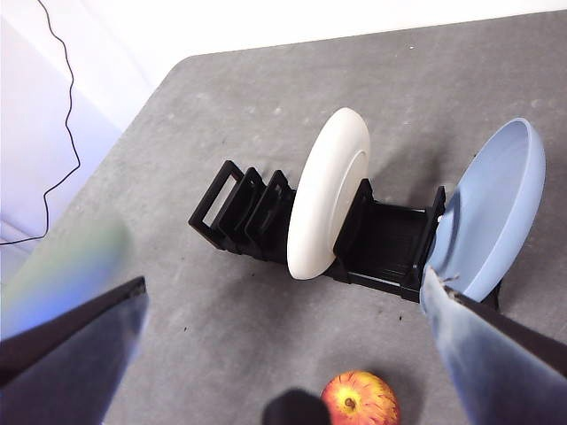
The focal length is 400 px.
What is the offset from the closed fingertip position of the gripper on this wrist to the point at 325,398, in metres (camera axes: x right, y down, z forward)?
(0.033, 0.153, 0.247)

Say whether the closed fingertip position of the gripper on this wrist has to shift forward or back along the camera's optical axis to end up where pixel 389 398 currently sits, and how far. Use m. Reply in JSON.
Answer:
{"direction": "forward", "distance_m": 0.230}

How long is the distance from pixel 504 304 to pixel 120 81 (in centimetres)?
129.7

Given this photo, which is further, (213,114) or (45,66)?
(45,66)

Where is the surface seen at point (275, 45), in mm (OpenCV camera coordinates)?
(-34, -380, 918)

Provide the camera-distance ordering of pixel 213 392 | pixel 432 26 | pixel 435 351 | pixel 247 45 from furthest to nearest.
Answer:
pixel 247 45 → pixel 432 26 → pixel 213 392 → pixel 435 351

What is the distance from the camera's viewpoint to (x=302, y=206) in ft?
1.183

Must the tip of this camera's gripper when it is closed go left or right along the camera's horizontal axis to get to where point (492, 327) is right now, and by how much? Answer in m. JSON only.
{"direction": "right", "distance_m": 0.049}

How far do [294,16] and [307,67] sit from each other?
0.120 m

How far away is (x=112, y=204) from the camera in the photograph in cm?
82.7

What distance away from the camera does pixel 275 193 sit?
574 millimetres

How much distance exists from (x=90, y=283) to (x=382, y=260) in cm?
52.2

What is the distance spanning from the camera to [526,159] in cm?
29.1

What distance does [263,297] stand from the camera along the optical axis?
0.542 m

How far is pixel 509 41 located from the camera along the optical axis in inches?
24.22

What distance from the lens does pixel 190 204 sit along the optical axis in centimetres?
72.4

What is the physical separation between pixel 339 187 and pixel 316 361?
21.2 cm

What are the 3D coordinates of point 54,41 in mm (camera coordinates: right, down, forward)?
(-737, -532, 1249)

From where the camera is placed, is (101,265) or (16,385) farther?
(101,265)

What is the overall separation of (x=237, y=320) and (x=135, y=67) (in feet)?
3.208

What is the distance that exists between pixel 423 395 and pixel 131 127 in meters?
0.878

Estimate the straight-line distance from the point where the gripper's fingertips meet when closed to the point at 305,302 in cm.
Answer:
38.9

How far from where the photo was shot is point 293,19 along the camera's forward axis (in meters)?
0.843

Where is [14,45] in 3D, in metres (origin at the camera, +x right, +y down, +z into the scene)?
(-0.862, -0.518, 1.244)

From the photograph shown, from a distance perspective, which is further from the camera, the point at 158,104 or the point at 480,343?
the point at 158,104

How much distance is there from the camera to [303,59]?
32.81 inches

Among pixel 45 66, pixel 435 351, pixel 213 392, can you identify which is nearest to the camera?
pixel 435 351
